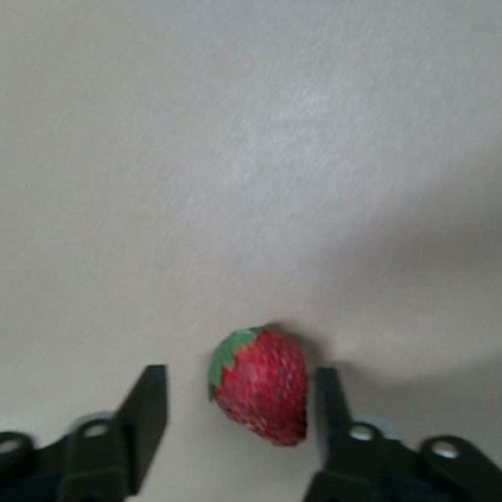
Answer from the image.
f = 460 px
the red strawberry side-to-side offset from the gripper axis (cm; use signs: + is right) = 0.6
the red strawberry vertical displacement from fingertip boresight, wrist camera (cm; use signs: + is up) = 1.2
